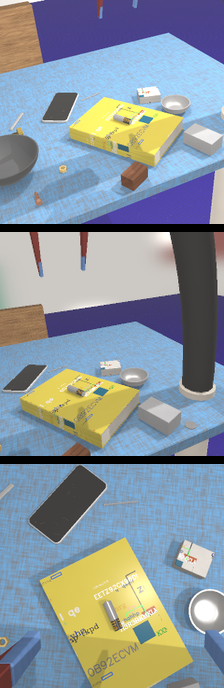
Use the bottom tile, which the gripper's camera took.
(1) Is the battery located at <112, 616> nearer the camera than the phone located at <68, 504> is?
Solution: yep
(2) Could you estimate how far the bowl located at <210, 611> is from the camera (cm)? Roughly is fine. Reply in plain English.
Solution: About 43 cm.
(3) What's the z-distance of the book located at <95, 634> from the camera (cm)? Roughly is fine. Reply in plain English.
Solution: 39 cm.
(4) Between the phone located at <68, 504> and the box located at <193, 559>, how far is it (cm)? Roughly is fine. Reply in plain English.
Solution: 26 cm or so.
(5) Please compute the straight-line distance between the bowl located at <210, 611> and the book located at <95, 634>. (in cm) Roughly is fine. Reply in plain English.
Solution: About 22 cm, straight-line.
